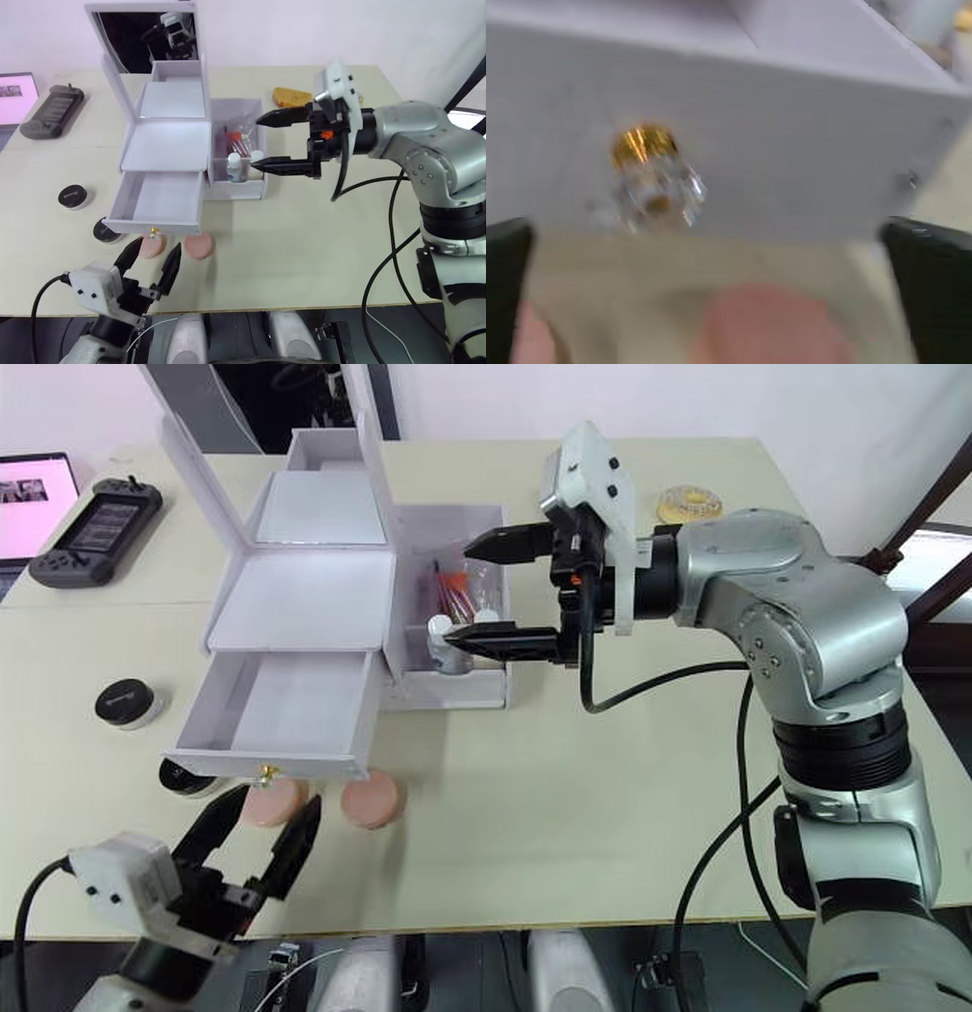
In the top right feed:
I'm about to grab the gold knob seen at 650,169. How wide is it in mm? 16 mm.
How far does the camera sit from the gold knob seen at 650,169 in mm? 98 mm.
